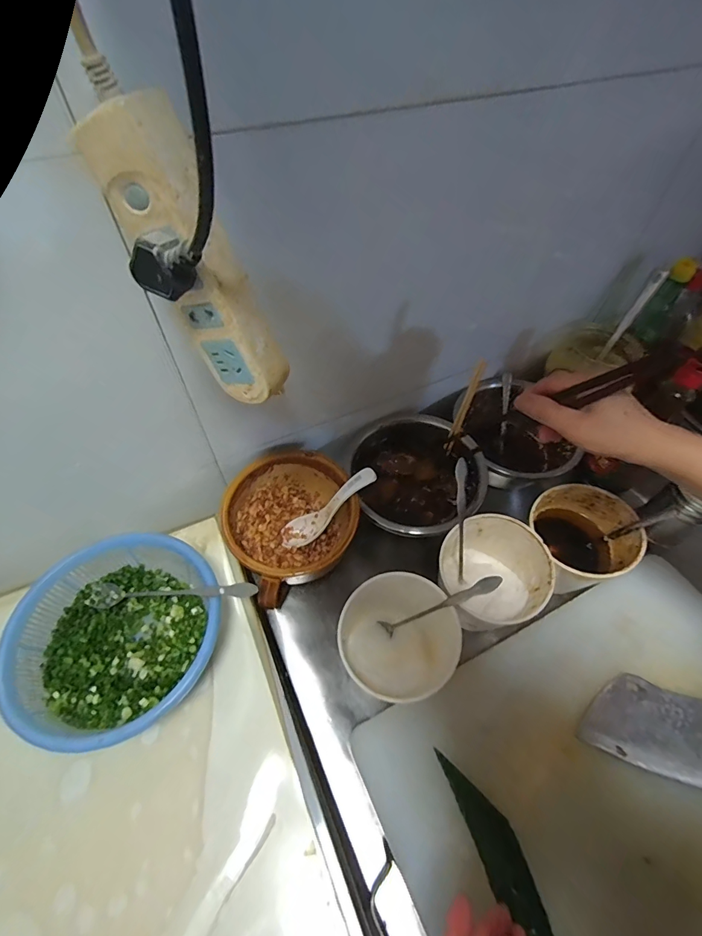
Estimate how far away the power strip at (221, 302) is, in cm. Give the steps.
Edges: (109, 98), (268, 401)
Real size parallel to the image plane ≈ 20.4 cm
Size in pixels = √((268 - 109)² + (401 - 98)²) = 342 px
Focal length ≈ 410 px
Distance = focal length × real size / size in pixels = 410 × 20.4 / 342 = 24.5 cm
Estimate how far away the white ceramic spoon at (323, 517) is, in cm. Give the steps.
Edges: (283, 545), (376, 477)
Real size parallel to the image plane ≈ 13.5 cm
Size in pixels = √((376 - 283)² + (545 - 477)²) = 115 px
Distance = focal length × real size / size in pixels = 410 × 13.5 / 115 = 48.1 cm
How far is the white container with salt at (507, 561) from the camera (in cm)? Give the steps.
Edges: (489, 513), (489, 631)
Real size parallel to the image plane ≈ 13.3 cm
Size in pixels = 631 - 513 = 118 px
Distance = focal length × real size / size in pixels = 410 × 13.3 / 118 = 46.2 cm
